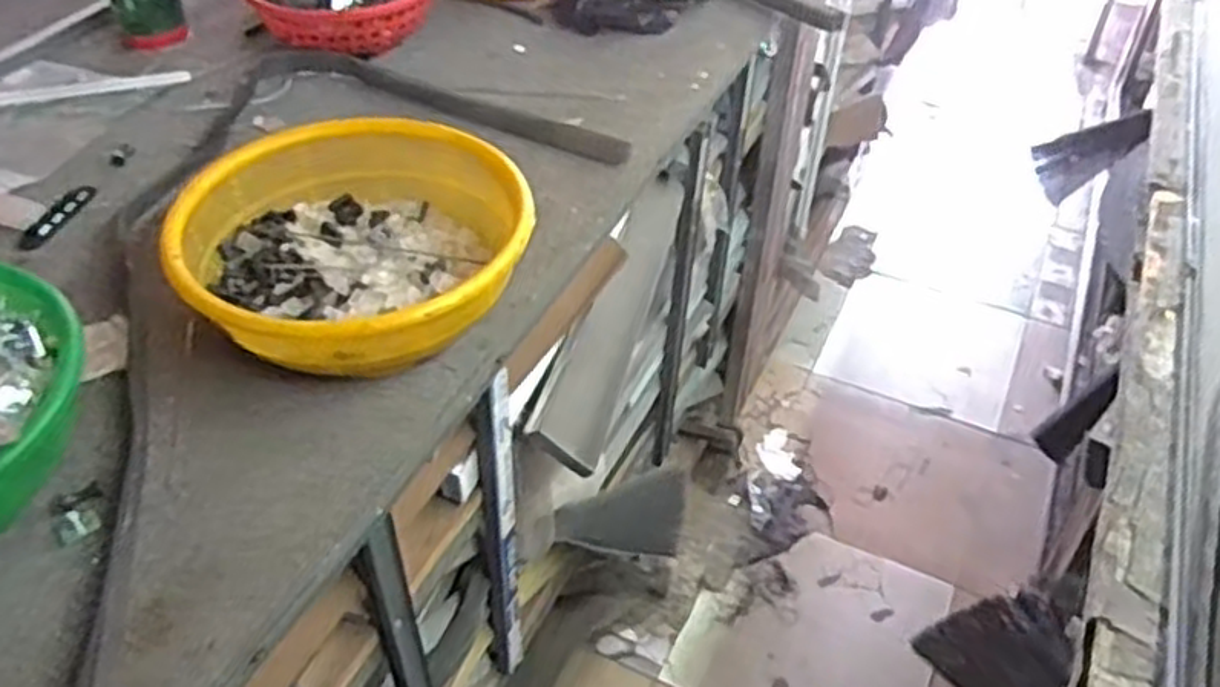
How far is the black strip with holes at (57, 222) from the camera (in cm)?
74.5
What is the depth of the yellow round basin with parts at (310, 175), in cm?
66.0
